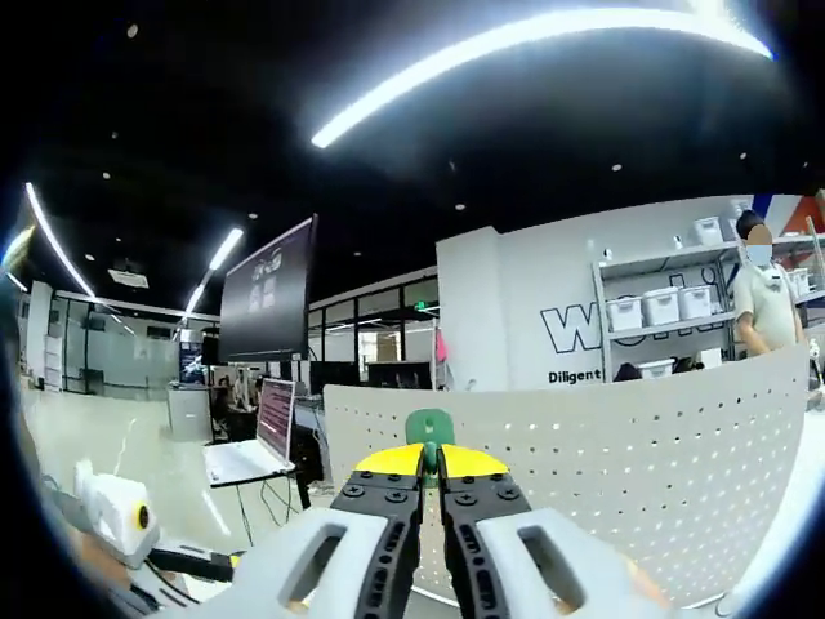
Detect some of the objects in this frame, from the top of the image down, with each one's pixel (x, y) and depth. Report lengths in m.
1. large black monitor: [263, 311]; 0.654 m
2. white storage bin: [624, 314]; 1.654 m
3. black computer monitor: [321, 373]; 2.756 m
4. black computer monitor: [406, 375]; 3.194 m
5. white laptop: [263, 457]; 0.638 m

